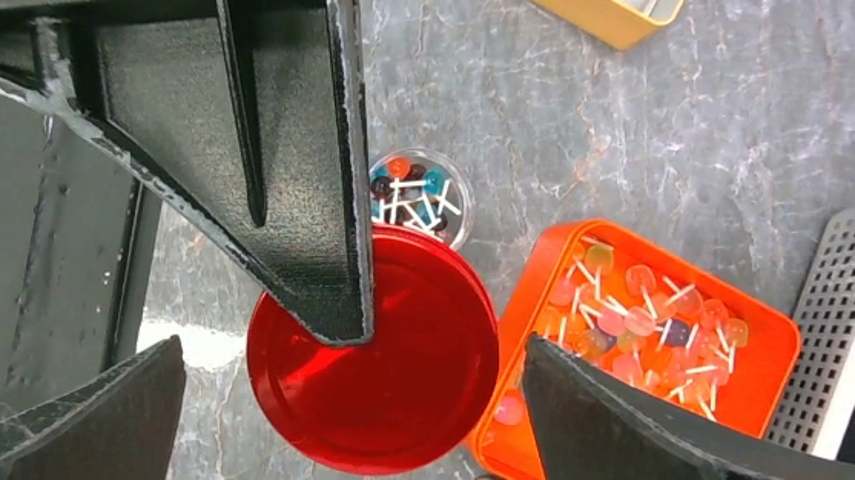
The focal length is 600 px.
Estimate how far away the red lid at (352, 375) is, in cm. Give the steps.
True size ~ 6.3 cm
Edges: (273, 424), (485, 294)
Apparent size = sqrt((485 - 273)**2 + (424 - 294)**2) = 249 px
Distance = focal length * true size / apparent size = 600 * 6.3 / 249 = 15.2 cm
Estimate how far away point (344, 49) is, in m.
0.116
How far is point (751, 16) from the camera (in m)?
0.464
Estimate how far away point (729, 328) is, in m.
0.456
